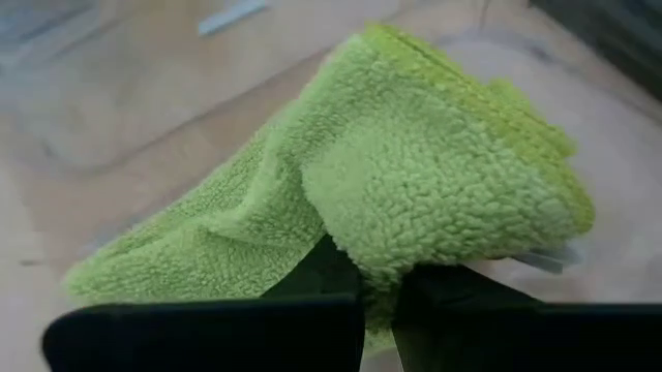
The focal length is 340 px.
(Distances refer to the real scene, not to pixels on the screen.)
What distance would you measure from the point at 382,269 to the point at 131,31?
0.253 metres

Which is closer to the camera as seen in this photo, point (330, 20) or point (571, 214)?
point (571, 214)

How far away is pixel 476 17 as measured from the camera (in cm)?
18.9

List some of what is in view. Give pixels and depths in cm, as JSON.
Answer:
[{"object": "green cloth", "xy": [378, 271], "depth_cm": 7.4}]

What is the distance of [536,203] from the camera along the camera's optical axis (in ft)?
0.223

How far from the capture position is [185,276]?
0.111 meters

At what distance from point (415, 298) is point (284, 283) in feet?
0.089

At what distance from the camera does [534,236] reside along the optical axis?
7.0 centimetres

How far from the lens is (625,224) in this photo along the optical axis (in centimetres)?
13.5

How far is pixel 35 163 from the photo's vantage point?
0.201 meters

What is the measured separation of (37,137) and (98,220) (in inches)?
3.24

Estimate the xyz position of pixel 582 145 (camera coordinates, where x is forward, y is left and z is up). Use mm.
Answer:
(152, -115, 20)

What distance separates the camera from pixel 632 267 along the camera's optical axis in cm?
13.0

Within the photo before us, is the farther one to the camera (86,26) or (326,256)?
(86,26)

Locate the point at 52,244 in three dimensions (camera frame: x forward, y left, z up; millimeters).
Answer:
(179, 151, -31)

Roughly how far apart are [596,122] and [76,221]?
0.270m

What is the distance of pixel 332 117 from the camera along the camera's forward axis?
8.7 cm

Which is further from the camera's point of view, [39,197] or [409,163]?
[39,197]
